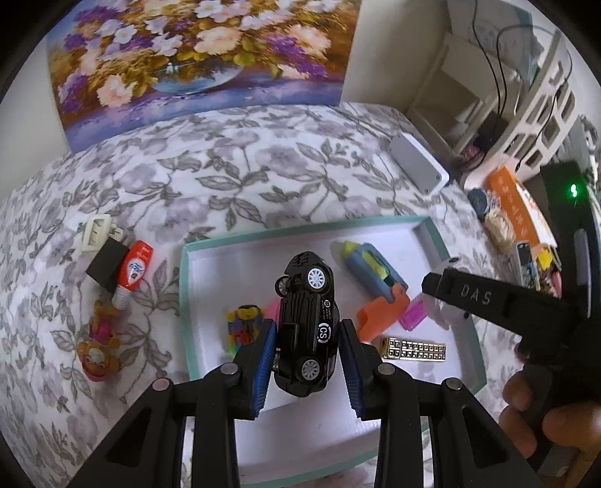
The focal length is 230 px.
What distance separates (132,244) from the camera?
21.1 centimetres

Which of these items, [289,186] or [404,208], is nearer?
[289,186]

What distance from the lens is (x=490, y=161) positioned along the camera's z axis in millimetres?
302

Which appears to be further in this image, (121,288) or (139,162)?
(139,162)

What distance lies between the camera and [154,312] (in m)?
0.190

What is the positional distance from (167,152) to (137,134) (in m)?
0.119

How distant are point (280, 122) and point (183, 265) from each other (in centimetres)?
28.8

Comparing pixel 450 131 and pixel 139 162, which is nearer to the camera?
pixel 139 162

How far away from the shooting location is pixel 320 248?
24.4 centimetres

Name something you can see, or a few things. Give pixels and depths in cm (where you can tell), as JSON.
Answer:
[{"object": "gold patterned clip", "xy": [413, 349], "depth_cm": 19.9}, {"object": "flower painting", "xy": [203, 56]}, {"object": "black adapter", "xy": [107, 267], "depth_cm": 17.0}, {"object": "black toy car", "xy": [306, 319], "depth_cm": 10.1}, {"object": "red tube", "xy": [133, 270], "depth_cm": 18.4}, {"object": "white plug", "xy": [96, 233]}]

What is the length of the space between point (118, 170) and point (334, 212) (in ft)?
1.100

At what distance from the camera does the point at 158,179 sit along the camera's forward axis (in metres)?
0.249

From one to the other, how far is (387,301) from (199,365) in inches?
7.13

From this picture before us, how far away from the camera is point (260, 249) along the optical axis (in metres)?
0.232

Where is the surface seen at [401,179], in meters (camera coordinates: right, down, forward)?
(0.154, -0.133, 0.325)

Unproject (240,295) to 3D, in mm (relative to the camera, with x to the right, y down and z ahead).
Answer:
(-60, 30, 211)

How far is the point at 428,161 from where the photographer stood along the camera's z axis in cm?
28.9

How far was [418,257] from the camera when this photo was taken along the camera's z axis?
265 millimetres
